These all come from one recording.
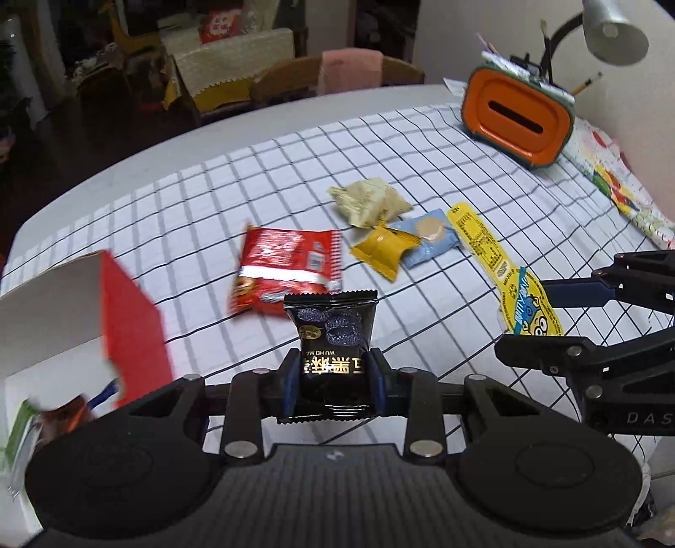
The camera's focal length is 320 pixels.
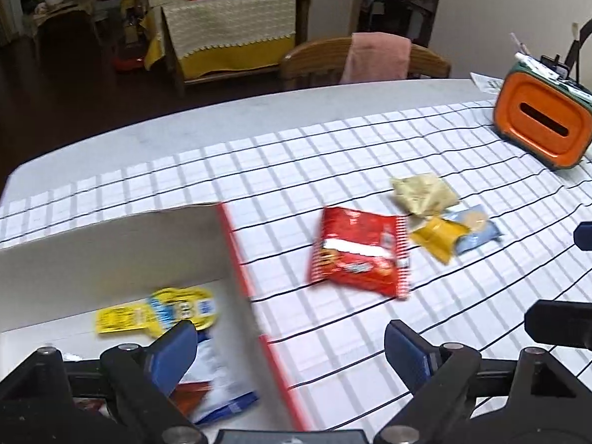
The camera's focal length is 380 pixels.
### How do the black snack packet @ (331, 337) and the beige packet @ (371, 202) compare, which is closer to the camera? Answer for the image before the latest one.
black snack packet

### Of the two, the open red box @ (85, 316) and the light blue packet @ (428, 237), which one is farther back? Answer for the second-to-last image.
light blue packet

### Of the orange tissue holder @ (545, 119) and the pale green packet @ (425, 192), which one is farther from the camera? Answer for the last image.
orange tissue holder

